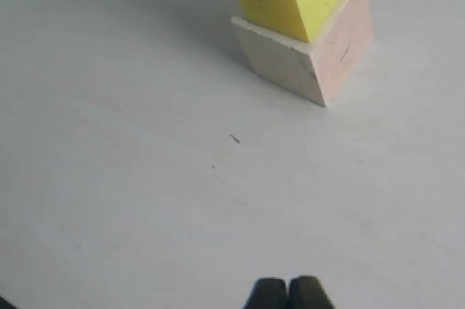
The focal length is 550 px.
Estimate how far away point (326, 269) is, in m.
0.42
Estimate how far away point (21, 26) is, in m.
0.61
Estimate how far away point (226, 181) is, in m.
0.47
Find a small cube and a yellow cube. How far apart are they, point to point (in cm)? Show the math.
Small cube: pixel (310, 70), depth: about 42.9 cm
Yellow cube: pixel (294, 7), depth: about 37.8 cm
Gap in the image plane: about 3.7 cm
Depth gap = 42.9 - 37.8 = 5.1 cm
Total distance = sqrt(gap in the image plane^2 + depth gap^2) = sqrt(3.7^2 + 5.1^2) = 6.3 cm
